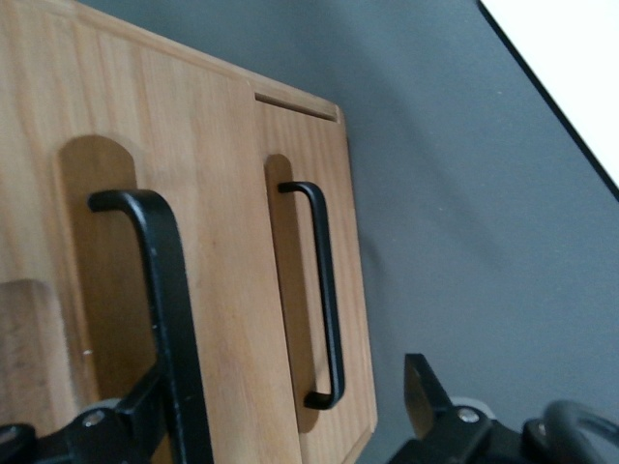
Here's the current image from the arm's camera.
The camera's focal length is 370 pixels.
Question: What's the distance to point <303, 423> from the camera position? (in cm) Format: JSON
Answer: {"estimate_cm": 26.4}

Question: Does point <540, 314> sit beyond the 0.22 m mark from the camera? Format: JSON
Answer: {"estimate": true}

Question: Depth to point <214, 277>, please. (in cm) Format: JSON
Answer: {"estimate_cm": 19.9}

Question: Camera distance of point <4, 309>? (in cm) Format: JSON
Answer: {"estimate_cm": 12.0}

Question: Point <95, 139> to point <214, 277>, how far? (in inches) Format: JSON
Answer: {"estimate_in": 3.4}

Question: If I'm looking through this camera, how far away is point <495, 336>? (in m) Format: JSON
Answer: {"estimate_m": 0.335}

